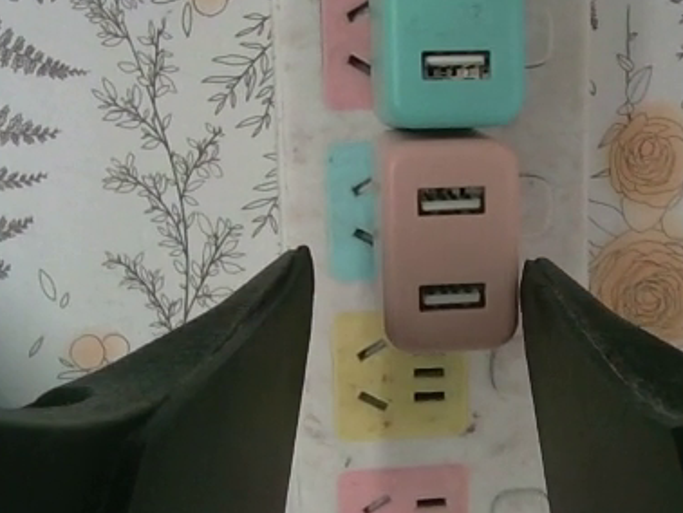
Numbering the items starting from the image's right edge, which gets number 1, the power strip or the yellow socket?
The power strip
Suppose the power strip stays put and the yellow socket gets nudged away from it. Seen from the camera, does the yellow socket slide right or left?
Left
